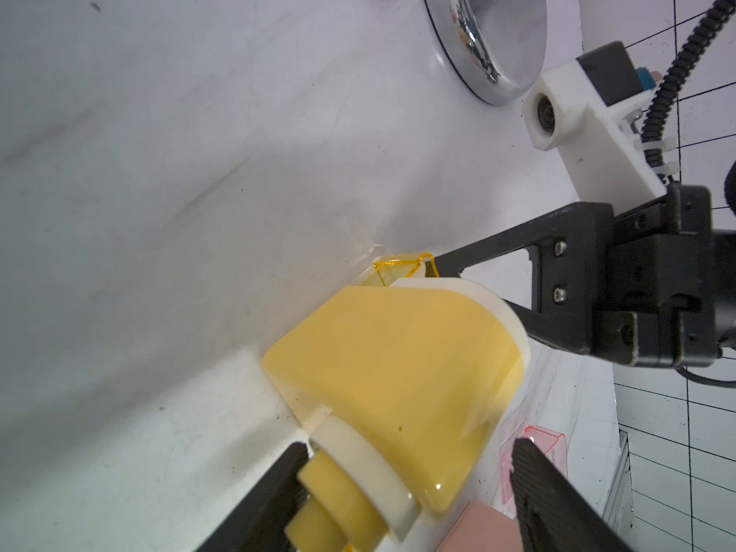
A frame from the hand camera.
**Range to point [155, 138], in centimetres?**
10.7 centimetres.

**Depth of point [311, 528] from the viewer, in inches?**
2.7 inches.

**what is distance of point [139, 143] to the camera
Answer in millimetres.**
105 millimetres.

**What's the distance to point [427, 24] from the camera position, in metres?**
0.192 metres.

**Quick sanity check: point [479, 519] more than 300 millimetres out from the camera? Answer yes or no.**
No.

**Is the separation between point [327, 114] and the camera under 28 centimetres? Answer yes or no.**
Yes.

